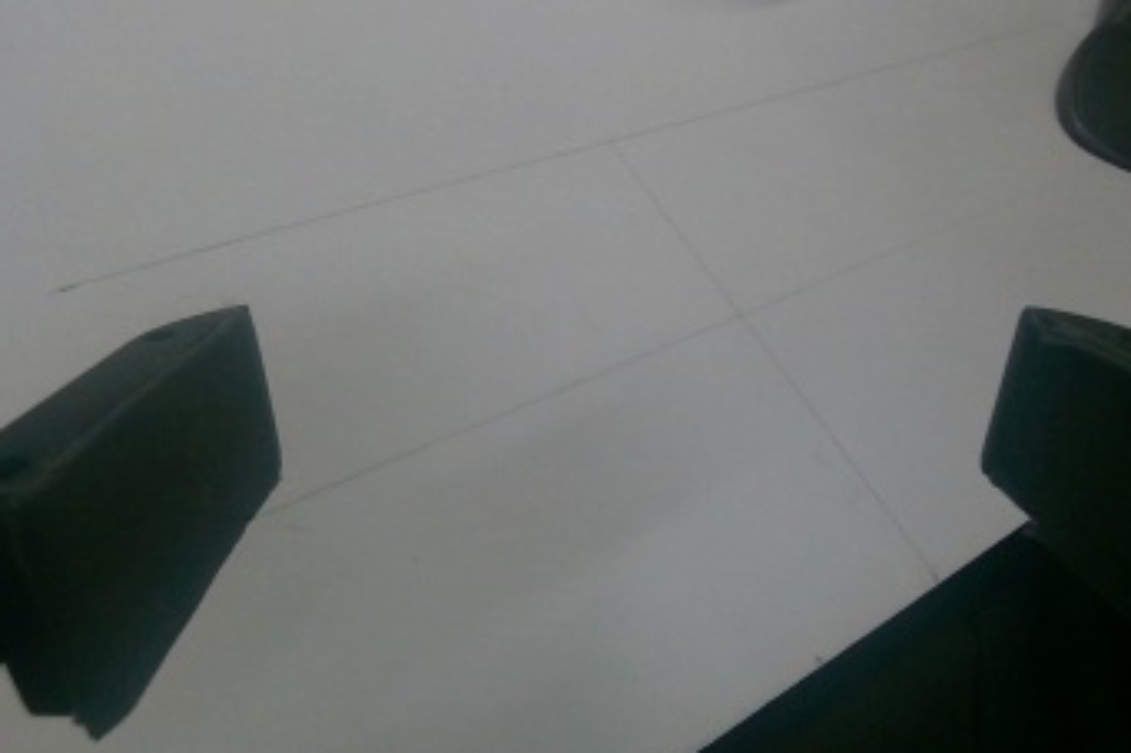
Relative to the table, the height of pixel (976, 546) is 0 cm.
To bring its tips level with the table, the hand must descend 11 cm.
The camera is 20 cm above the table.
